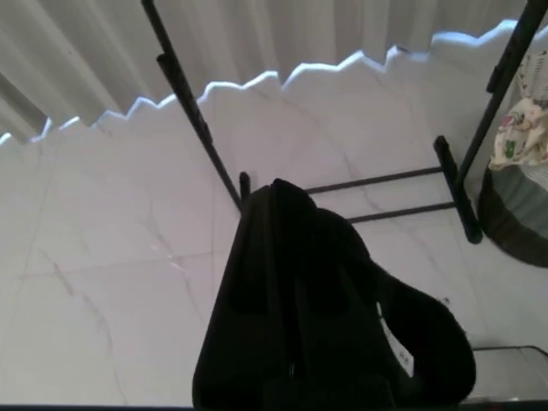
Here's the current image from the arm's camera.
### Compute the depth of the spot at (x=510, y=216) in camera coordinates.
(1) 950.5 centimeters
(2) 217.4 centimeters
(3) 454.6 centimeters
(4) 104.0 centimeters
4

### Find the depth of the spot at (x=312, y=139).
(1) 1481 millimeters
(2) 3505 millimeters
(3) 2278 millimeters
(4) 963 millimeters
1

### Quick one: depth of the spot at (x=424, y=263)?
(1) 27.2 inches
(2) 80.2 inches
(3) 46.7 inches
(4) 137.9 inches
3

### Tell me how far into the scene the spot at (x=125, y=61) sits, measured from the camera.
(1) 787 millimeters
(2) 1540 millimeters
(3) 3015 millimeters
2

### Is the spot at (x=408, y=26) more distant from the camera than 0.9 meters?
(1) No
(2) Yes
2

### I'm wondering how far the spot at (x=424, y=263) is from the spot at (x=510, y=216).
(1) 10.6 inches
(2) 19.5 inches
1

